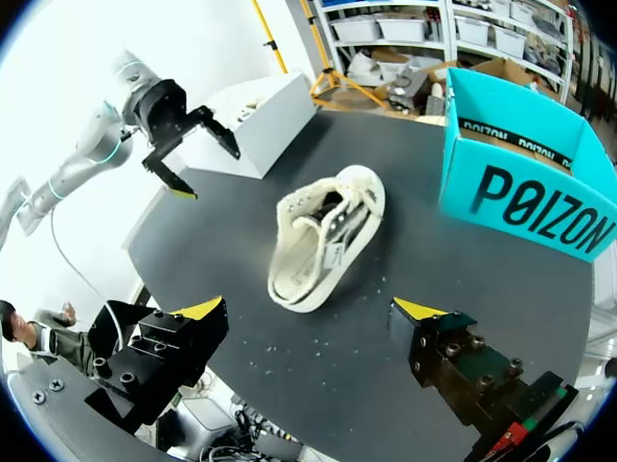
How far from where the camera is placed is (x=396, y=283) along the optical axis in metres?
0.289

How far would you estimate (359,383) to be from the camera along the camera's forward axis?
0.765 ft

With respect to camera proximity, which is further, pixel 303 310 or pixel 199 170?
pixel 199 170

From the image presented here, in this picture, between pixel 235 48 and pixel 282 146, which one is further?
pixel 235 48

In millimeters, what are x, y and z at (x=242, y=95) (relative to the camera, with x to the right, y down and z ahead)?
(-234, -472, 643)

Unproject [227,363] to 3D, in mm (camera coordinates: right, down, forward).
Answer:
(-132, 217, 296)

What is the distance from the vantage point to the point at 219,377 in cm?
28.7

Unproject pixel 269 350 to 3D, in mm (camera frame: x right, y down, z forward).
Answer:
(-59, 179, 292)

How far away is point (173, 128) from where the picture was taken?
248 mm

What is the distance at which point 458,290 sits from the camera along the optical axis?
251mm

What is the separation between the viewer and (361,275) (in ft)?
1.027

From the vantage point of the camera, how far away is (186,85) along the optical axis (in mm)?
1170

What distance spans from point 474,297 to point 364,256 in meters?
0.182

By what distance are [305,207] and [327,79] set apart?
2.291 meters

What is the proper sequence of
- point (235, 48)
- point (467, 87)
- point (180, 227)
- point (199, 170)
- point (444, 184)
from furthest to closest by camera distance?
point (235, 48) > point (199, 170) > point (180, 227) > point (467, 87) > point (444, 184)

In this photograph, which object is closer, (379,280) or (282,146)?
(379,280)

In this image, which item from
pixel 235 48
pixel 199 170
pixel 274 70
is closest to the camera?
pixel 199 170

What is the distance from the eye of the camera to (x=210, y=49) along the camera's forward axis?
1.167 metres

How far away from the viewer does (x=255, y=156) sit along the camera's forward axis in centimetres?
46.3

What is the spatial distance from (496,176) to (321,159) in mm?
358

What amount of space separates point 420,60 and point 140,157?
8.431 ft

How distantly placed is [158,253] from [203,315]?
552mm

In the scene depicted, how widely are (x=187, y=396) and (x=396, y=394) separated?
1342mm
